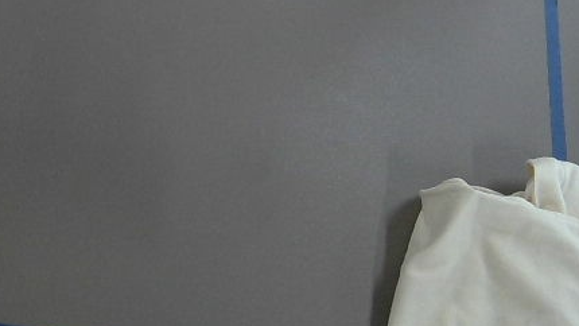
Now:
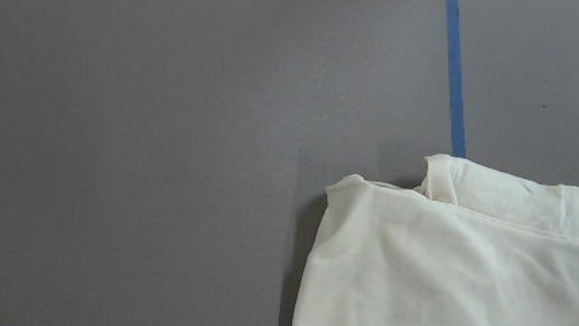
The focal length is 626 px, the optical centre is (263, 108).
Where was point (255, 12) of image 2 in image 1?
out of view
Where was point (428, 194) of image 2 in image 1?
[535, 202]
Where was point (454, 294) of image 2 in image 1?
[564, 313]
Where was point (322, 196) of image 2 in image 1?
[415, 200]
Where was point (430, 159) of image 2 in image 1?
[535, 163]
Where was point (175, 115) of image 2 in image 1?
[258, 107]
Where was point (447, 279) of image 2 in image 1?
[556, 296]
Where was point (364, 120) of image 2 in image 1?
[458, 117]
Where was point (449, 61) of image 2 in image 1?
[548, 54]
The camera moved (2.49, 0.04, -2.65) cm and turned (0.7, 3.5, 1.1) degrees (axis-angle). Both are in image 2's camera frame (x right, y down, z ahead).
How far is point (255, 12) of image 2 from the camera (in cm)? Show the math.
Match in image 1: out of view, so can't triangulate
Estimated depth ≈ 36.8 cm
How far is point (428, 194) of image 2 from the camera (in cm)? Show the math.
Match in image 1: (535, 202)
Lens distortion: small
Without the rotation = (535, 202) rotated by (-0.7, -3.5, -1.1) degrees = (493, 203)
Shift in x = 493 - 428 = 65 px
Pixels from centre = 493 - 263 = 230 px
Depth = (focal length · move right - pixels from centre · move ahead) / shift = (626 · 2.49 - 230 · (-2.65)) / 65 = (1558.74 - (-609.5)) / 65 = 2168.24 / 65 = 33.4 cm
